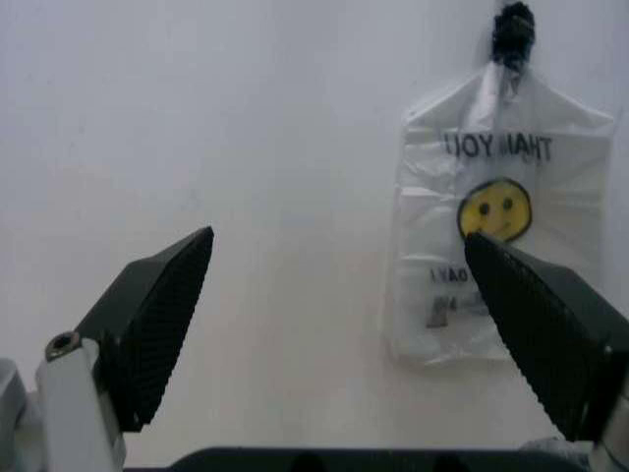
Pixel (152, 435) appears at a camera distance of 55.4 centimeters.
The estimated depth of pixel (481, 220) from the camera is 48.4 centimeters.
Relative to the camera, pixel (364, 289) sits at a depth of 52.2 centimeters.
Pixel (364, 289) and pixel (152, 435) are 41.4 centimeters apart.
